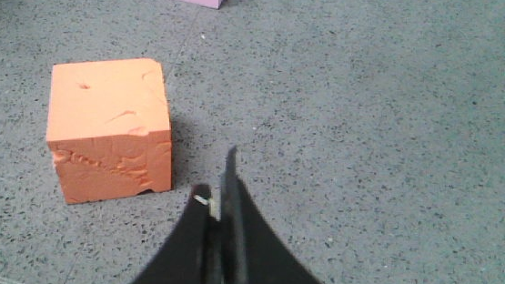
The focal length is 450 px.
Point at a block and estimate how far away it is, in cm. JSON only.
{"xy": [109, 129], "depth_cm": 23.4}
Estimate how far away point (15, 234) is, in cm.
25.3
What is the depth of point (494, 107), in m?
0.35
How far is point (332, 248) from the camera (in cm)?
25.9
